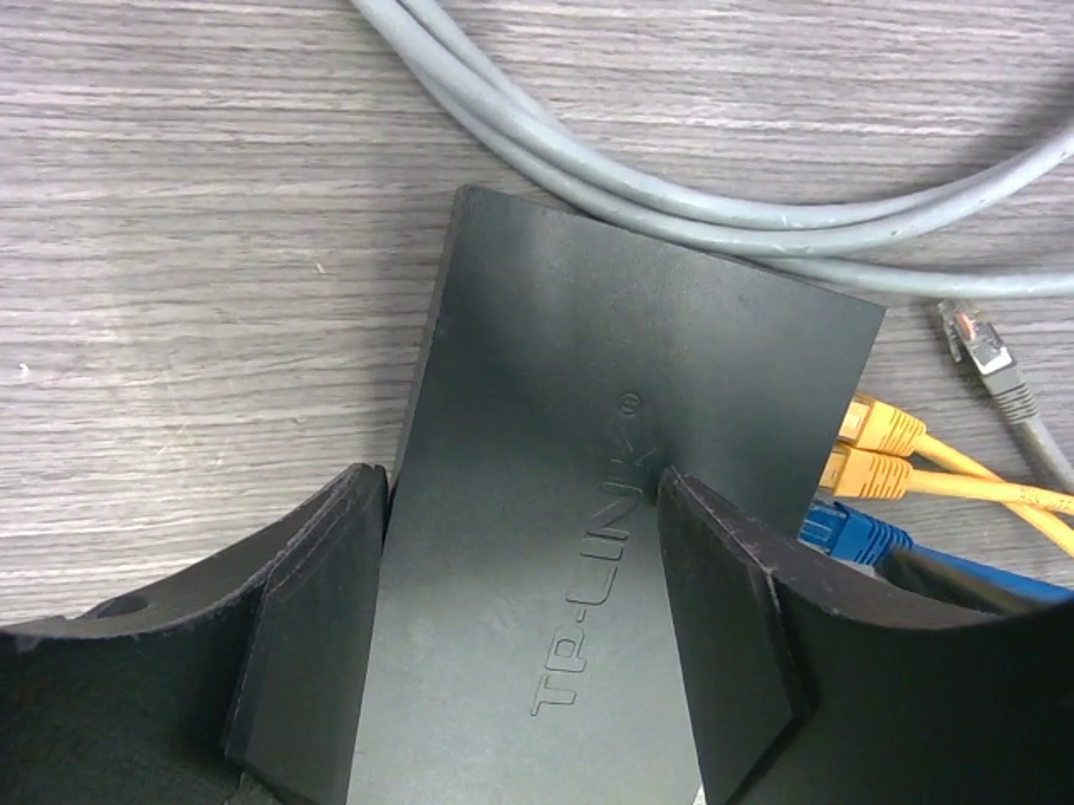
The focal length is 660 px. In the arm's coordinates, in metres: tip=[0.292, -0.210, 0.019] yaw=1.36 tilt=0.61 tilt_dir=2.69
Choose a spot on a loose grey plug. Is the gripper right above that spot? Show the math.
Loose grey plug: pixel (990, 353)
Where the gripper would land: (523, 486)
Error right in the picture ≈ 0.126 m
Error up in the picture ≈ 0.025 m
Picture right, in the arm's axes = (cos(yaw), sin(yaw)) = (cos(1.36), sin(1.36)) = (0.209, 0.978)
Picture up, in the arm's axes = (-sin(yaw), cos(yaw)) = (-0.978, 0.209)
Move = error right * picture right + error up * picture up = 0.126 * (0.209, 0.978) + 0.025 * (-0.978, 0.209) = (0.002, 0.128) m
Target = tip + move = (0.292, -0.210) + (0.002, 0.128) = (0.294, -0.082) m
Distance to move = sqrt(0.002^2 + 0.128^2) = 0.128 m
Lined up (within 0.02 m)? 0.128 >= 0.02, so no
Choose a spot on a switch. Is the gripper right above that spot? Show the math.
Switch: pixel (606, 369)
Where the gripper would land: (523, 486)
Error right in the picture ≈ 0.017 m
Error up in the picture ≈ 0.028 m
Picture right, in the arm's axes = (cos(yaw), sin(yaw)) = (cos(1.36), sin(1.36)) = (0.209, 0.978)
Picture up, in the arm's axes = (-sin(yaw), cos(yaw)) = (-0.978, 0.209)
Move = error right * picture right + error up * picture up = 0.017 * (0.209, 0.978) + 0.028 * (-0.978, 0.209) = (-0.024, 0.022) m
Target = tip + move = (0.292, -0.210) + (-0.024, 0.022) = (0.268, -0.188) m
Distance to move = sqrt((-0.024)^2 + 0.022^2) = 0.033 m
Lined up (within 0.02 m)? 0.033 >= 0.02, so no
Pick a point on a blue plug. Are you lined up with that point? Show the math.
Blue plug: pixel (851, 534)
Where the gripper would land: (523, 486)
Error right in the picture ≈ 0.087 m
Error up in the picture ≈ -0.021 m
Picture right, in the arm's axes = (cos(yaw), sin(yaw)) = (cos(1.36), sin(1.36)) = (0.209, 0.978)
Picture up, in the arm's axes = (-sin(yaw), cos(yaw)) = (-0.978, 0.209)
Move = error right * picture right + error up * picture up = 0.087 * (0.209, 0.978) + (-0.021) * (-0.978, 0.209) = (0.039, 0.081) m
Target = tip + move = (0.292, -0.210) + (0.039, 0.081) = (0.331, -0.129) m
Distance to move = sqrt(0.039^2 + 0.081^2) = 0.090 m
Lined up (within 0.02 m)? 0.090 >= 0.02, so no
